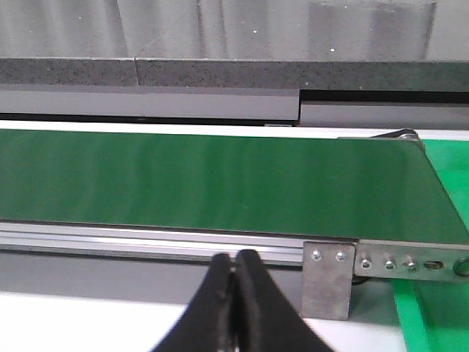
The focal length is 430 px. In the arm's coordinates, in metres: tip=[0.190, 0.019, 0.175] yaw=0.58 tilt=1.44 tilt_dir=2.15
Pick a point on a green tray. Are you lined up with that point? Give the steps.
Green tray: pixel (458, 326)
Spot straight below the gripper: below the picture
Gap right in the picture ≈ 0.152 m
Gap up in the picture ≈ 0.129 m
Picture right, in the arm's axes = (cos(yaw), sin(yaw)) = (cos(0.58), sin(0.58)) = (0.836, 0.548)
Picture up, in the arm's axes = (-sin(yaw), cos(yaw)) = (-0.548, 0.836)
Move = gap right × picture right + gap up × picture up = 0.152 × (0.836, 0.548) + 0.129 × (-0.548, 0.836) = (0.056, 0.191) m
Goal = tip + move = (0.190, 0.019) + (0.056, 0.191) = (0.246, 0.210) m
Length of the move = √(0.056² + 0.191²) = 0.199 m
Lined up (within 0.02 m)? 0.199 ≥ 0.02, so no
